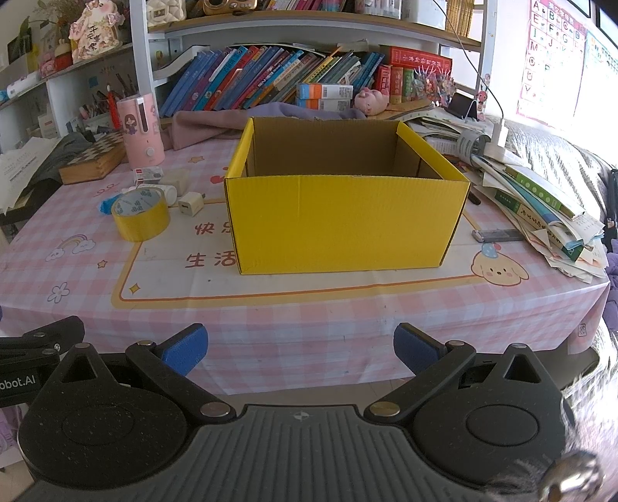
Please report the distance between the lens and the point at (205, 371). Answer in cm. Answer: It's 32.9 centimetres away.
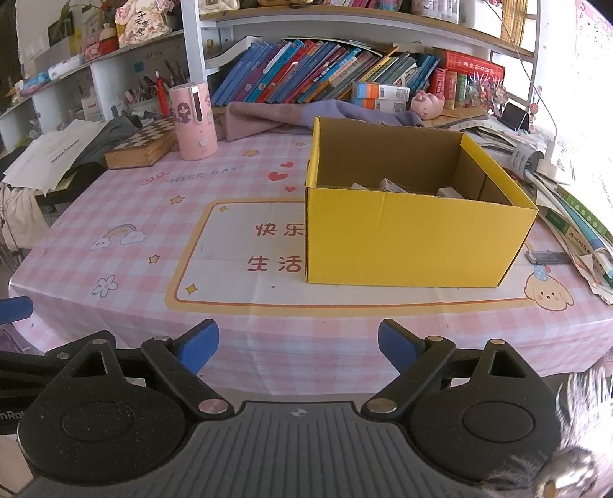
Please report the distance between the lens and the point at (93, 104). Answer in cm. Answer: It's 74.1 centimetres away.
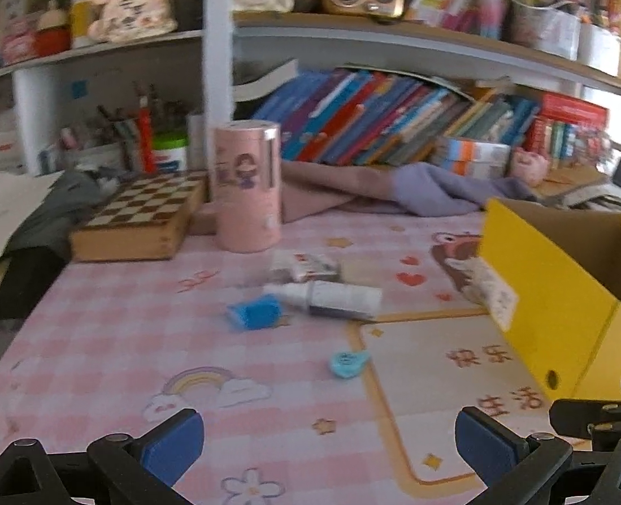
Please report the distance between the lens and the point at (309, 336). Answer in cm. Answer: It's 39.7 centimetres away.
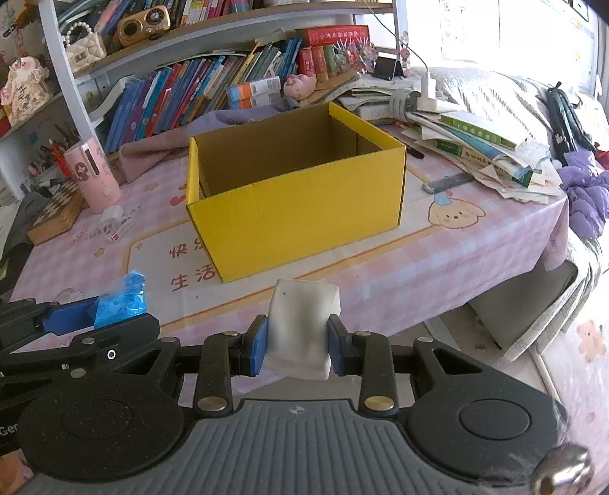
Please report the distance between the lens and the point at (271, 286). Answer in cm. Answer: It's 32.8 centimetres away.
